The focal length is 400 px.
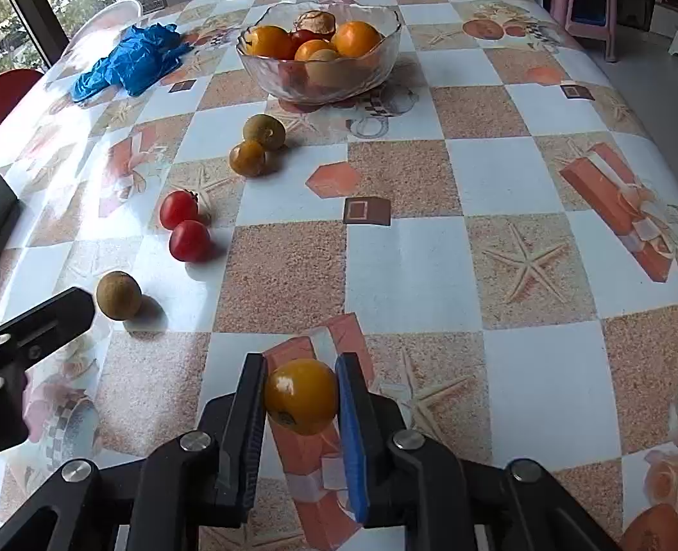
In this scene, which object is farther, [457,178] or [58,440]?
[457,178]

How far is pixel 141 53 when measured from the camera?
1.113 feet

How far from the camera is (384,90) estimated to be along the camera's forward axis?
0.911ft

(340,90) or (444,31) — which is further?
(444,31)

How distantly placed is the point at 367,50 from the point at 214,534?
287 millimetres

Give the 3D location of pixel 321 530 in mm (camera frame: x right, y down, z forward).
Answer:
(-5, 100, 132)

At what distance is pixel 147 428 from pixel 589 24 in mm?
1850

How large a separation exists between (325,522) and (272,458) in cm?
3.5

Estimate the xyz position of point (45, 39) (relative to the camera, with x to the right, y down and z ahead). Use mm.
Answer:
(-1016, -846, 919)

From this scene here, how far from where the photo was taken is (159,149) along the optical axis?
27.3 centimetres

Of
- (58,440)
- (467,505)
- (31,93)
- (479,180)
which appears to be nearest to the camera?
(467,505)

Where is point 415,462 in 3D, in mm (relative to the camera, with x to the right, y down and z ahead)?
(16, 36, 70)

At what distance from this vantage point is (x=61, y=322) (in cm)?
12.1

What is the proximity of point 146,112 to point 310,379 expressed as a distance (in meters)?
0.321

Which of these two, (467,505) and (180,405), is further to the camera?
(180,405)

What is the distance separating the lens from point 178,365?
175 millimetres

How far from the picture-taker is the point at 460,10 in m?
0.350

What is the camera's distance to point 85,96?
361 mm

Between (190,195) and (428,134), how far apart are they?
0.156m

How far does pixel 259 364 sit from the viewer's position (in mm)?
111

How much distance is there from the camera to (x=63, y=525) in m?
0.043

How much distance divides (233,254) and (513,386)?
0.155 meters

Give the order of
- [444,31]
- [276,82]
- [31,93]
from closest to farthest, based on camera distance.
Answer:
[276,82]
[444,31]
[31,93]
